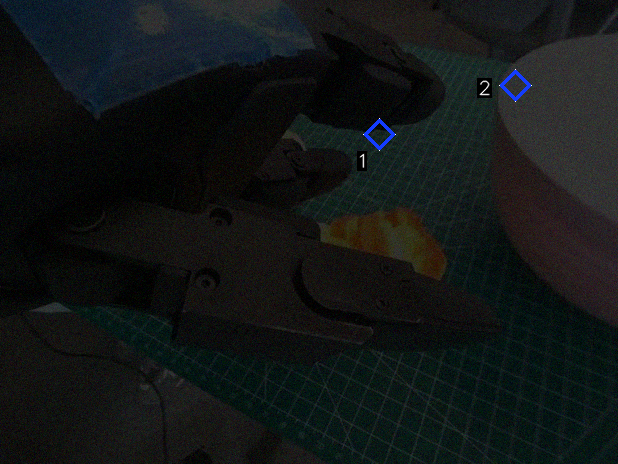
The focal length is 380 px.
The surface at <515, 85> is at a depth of 7.5 inches.
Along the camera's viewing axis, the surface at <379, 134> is 13.0 inches out.
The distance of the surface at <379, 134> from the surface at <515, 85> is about 5.7 inches.
